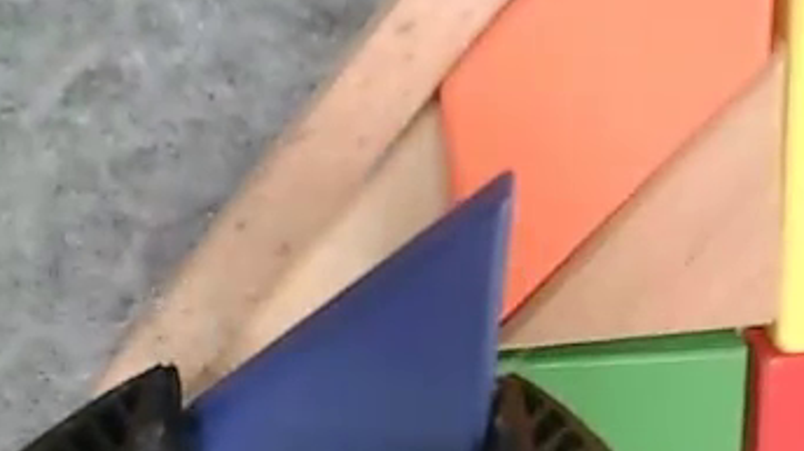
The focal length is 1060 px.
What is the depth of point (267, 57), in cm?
13.3
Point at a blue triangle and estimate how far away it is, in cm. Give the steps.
Position in the image: (368, 440)
Endpoints: (199, 399), (483, 440)
Size in pixels = sqrt((483 - 199)**2 + (440 - 399)**2) = 287 px
Real size ~ 3.2 cm
Depth = focal length * real size / size in pixels = 1060 * 3.2 / 287 = 11.8 cm
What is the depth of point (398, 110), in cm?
12.5
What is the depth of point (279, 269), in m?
0.136
